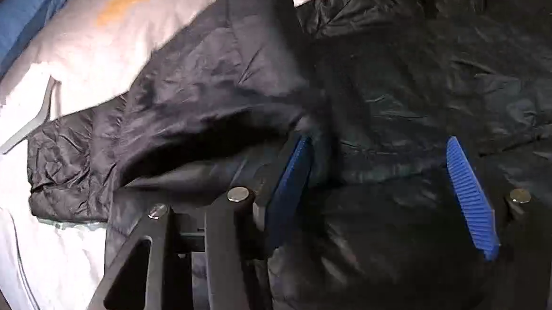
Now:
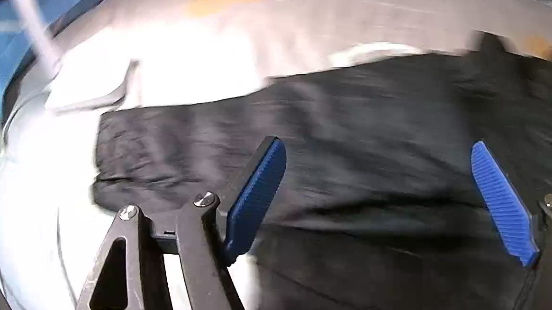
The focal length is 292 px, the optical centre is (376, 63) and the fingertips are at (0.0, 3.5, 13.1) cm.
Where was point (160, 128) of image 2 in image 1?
[67, 133]
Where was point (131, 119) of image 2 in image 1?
[48, 131]
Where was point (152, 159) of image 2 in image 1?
[64, 161]
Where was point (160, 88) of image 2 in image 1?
[74, 99]
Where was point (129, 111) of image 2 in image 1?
[47, 125]
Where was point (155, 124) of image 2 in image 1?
[64, 130]
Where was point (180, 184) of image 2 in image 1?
[83, 179]
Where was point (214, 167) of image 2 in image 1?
[104, 158]
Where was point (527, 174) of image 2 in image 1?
[434, 105]
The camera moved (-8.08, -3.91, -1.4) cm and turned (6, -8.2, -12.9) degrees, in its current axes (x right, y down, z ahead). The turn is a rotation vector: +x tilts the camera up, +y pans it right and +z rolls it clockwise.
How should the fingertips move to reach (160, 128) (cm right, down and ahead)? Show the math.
Match in image 1: (67, 133)
Lens distortion: too large to triangulate
Depth by eye ≈ 19.3 cm
Right of the camera ≈ -18.4 cm
Down from the camera ≈ 5.5 cm
Offset = (right, down, depth) - fingertips = (-18.4, 5.5, 19.3) - (0.0, 3.5, 13.1) = (-18.4, 2.0, 6.2) cm
Between the fingers? no
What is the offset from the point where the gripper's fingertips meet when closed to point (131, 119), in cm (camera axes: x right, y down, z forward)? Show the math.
Match in image 1: (48, 131)
Lens distortion: too large to triangulate
Depth by eye ≈ 20.1 cm
Right of the camera ≈ -23.4 cm
Down from the camera ≈ 5.4 cm
Offset = (right, down, depth) - fingertips = (-23.4, 5.4, 20.1) - (0.0, 3.5, 13.1) = (-23.4, 1.9, 7.0) cm
Between the fingers? no
